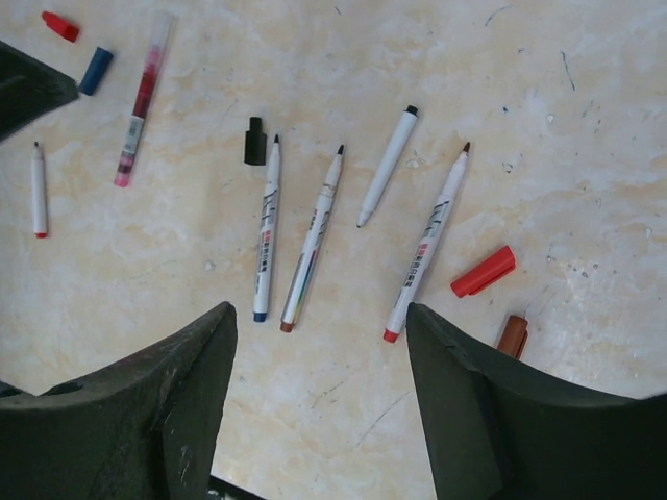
(1) Along the direction of approach, how far does the white pen at column 409, row 119 lie ahead of the tips?
Solution: 15.0cm
(2) Checking alignment with the blue cap at column 100, row 61: does the arm go left or right?
Solution: Left
(3) Estimate the left/right move needed to align the gripper with the white pen at column 409, row 119.
Solution: 5.2cm right
(4) On which side, left or right, of the fingers is the small red cap at column 501, row 263?
Solution: Right
(5) Sideways, where's the red pen at column 163, row 23 compared to the fingertips?
Solution: 13.2cm left
